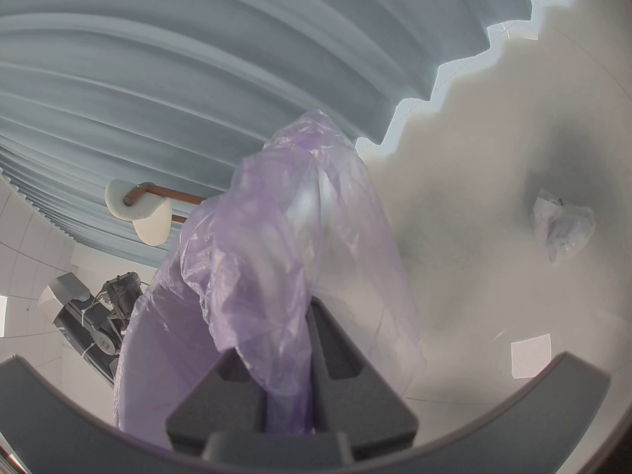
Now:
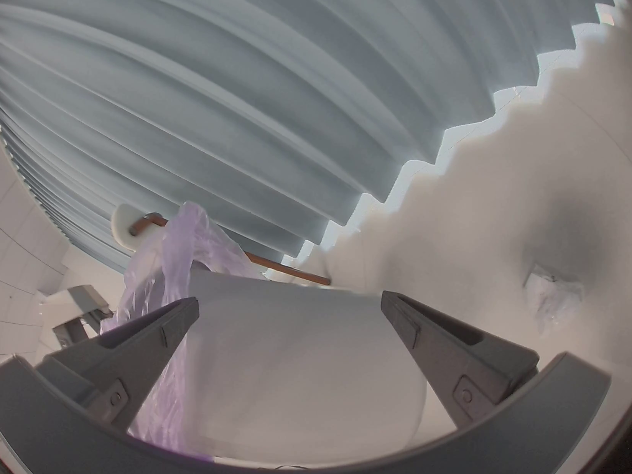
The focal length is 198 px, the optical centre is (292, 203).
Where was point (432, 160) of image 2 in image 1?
[426, 97]
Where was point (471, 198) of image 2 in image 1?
[470, 131]
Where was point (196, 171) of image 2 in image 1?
[184, 135]
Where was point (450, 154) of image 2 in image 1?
[445, 90]
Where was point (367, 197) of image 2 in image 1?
[363, 141]
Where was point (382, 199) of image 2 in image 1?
[378, 142]
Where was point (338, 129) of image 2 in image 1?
[325, 70]
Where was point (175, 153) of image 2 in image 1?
[159, 120]
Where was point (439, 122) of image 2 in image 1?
[432, 58]
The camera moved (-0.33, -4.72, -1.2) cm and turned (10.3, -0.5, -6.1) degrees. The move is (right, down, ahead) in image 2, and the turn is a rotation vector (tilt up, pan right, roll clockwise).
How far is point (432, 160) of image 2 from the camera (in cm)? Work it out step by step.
In image 1: (426, 97)
Lens distortion: too large to triangulate
Depth ≈ 49.7 cm
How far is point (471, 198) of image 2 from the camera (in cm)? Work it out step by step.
In image 1: (470, 131)
Lens distortion: too large to triangulate
Depth ≈ 39.2 cm
